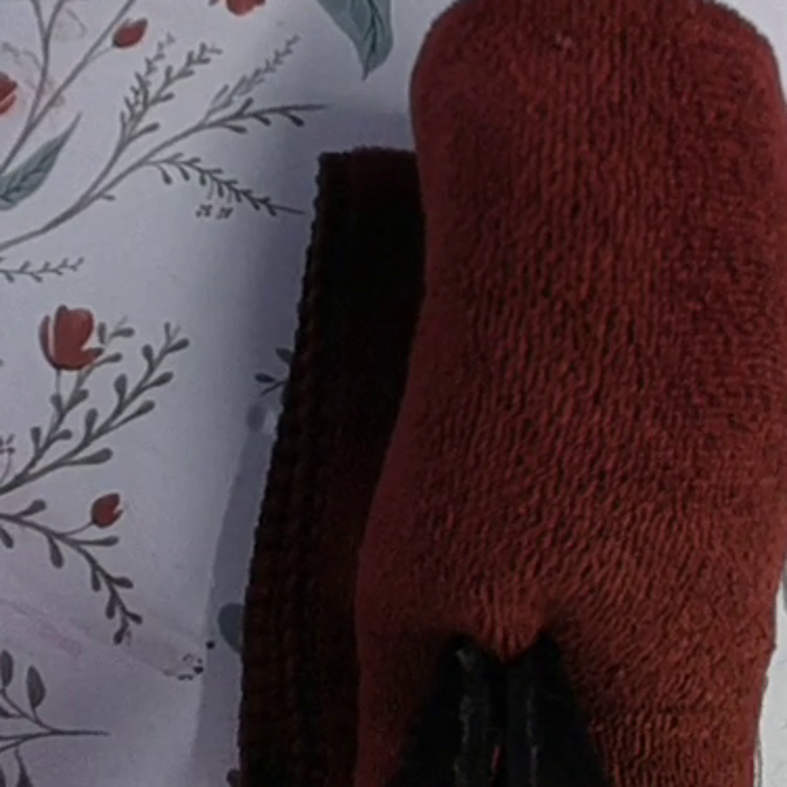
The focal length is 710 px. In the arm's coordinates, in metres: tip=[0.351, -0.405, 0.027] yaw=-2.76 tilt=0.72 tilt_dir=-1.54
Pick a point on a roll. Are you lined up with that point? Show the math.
Roll: pixel (608, 377)
Going straight down, the gripper lands at: (455, 625)
Gap right in the image ≈ 0.006 m
Gap up in the image ≈ 0.040 m
Image right, in the arm's axes = (cos(yaw), sin(yaw)) = (cos(-2.76), sin(-2.76)) = (-0.928, -0.372)
Image up, in the arm's axes = (-sin(yaw), cos(yaw)) = (0.372, -0.928)
Move = gap right × image right + gap up × image up = 0.006 × (-0.928, -0.372) + 0.040 × (0.372, -0.928) = (0.009, -0.039) m
Goal = tip + move = (0.351, -0.405) + (0.009, -0.039) = (0.360, -0.444) m
Distance to move = √(0.009² + (-0.039)²) = 0.040 m
Lined up (within 0.02 m)? 0.040 ≥ 0.02, so no
